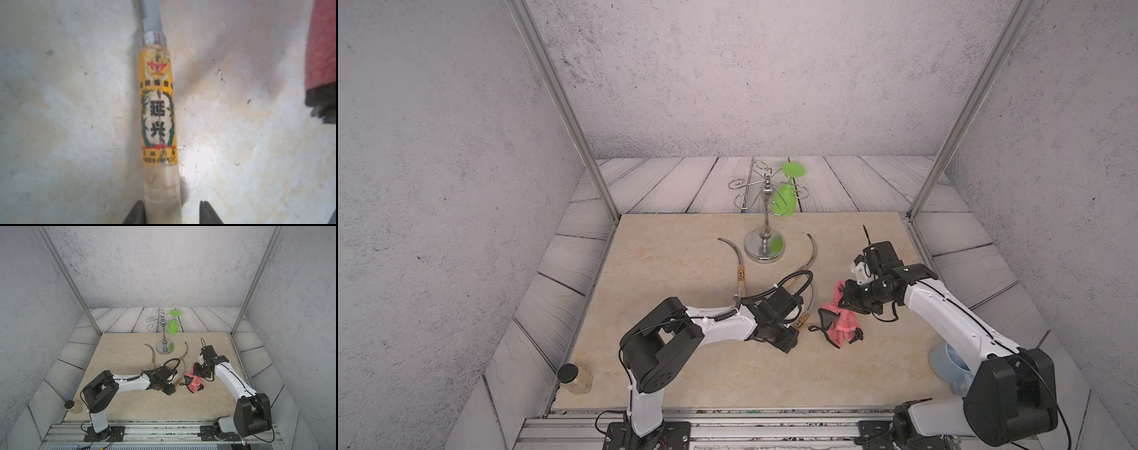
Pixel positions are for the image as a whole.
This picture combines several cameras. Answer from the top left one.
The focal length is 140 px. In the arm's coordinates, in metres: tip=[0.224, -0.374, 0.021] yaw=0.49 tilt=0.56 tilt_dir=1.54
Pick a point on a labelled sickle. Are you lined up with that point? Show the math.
Labelled sickle: at (158, 113)
Spot straight below the gripper: (168, 205)
Offset right in the picture ≈ -0.010 m
Offset up in the picture ≈ 0.058 m
Picture right, in the arm's axes = (cos(yaw), sin(yaw)) = (cos(0.49), sin(0.49)) = (0.882, 0.471)
Picture up, in the arm's axes = (-sin(yaw), cos(yaw)) = (-0.471, 0.882)
Move = offset right * picture right + offset up * picture up = -0.010 * (0.882, 0.471) + 0.058 * (-0.471, 0.882) = (-0.036, 0.046) m
Target = tip + move = (0.224, -0.374) + (-0.036, 0.046) = (0.188, -0.328) m
Length of the move = sqrt((-0.036)^2 + 0.046^2) = 0.058 m
Lined up (within 0.02 m)? 0.058 >= 0.02, so no
